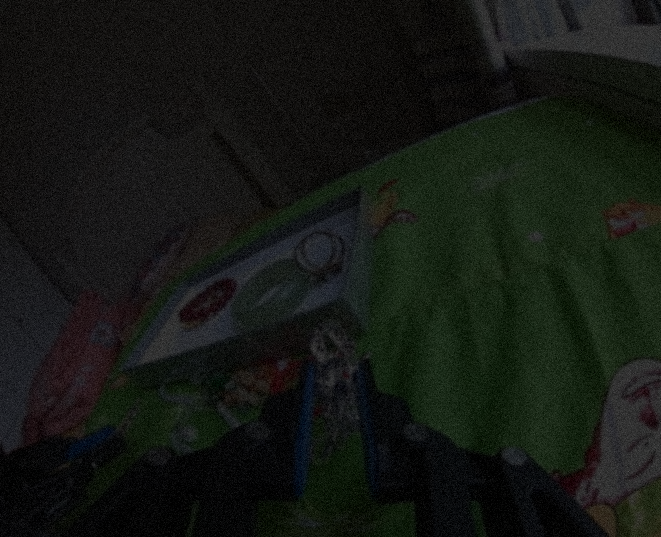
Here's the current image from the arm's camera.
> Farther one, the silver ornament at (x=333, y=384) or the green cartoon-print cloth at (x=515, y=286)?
The green cartoon-print cloth is the more distant one.
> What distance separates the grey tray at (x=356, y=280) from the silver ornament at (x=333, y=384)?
approx 9.4 cm
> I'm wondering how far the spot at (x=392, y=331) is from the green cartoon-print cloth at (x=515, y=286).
Around 7.8 cm, point to point.
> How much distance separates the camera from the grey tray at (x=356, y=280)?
20.4 cm or so.
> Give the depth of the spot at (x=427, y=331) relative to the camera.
Close to 17.1 cm.
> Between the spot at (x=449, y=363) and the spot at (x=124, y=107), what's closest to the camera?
The spot at (x=449, y=363) is closest.
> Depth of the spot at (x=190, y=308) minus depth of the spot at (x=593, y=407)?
It's 28.2 cm deeper.
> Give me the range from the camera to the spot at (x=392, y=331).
18.7 cm, roughly.
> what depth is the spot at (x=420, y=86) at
Around 91.7 cm.
